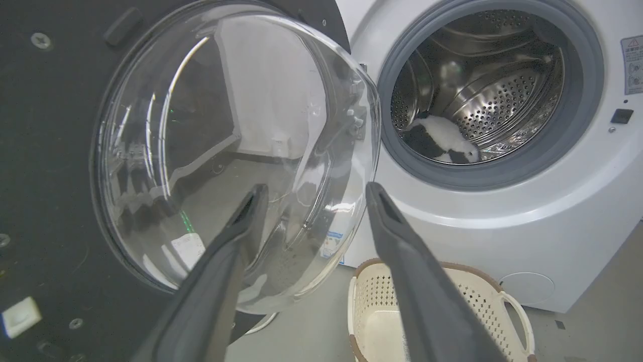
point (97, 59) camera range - 143 millimetres
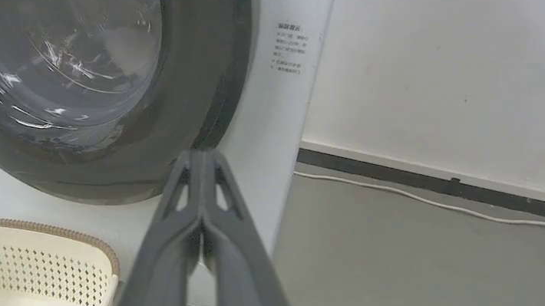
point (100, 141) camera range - 421 millimetres
